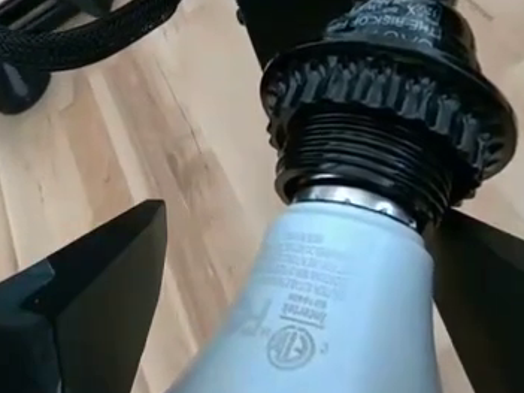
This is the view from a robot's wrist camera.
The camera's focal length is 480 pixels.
**Sideways adjustment for the ribbed black socket @ x=390, y=117? Use m. Use a full sentence.**
The lateral move that lines the hand up with the ribbed black socket @ x=390, y=117 is 0.016 meters to the right.

